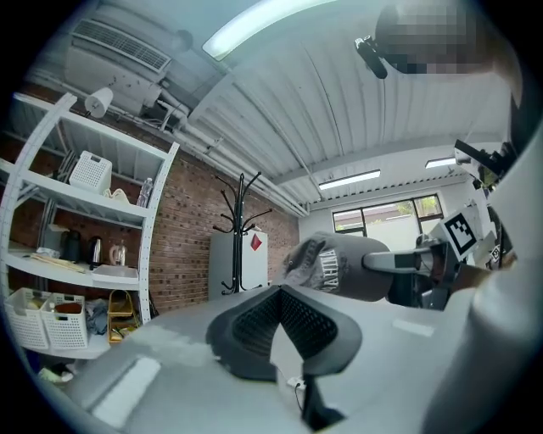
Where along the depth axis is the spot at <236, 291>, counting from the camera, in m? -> Seen from the camera, the spot at <236, 291> lies at a depth of 0.616 m.
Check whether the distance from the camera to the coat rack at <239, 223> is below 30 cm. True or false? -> false
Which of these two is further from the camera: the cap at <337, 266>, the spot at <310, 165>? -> As for the cap at <337, 266> and the spot at <310, 165>, the farther away is the spot at <310, 165>.
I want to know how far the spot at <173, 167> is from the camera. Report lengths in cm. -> Relative to the camera, the spot at <173, 167> sits at a depth of 128.1 cm.
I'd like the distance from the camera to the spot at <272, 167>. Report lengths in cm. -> The distance from the camera to the spot at <272, 167> is 242.7 cm.
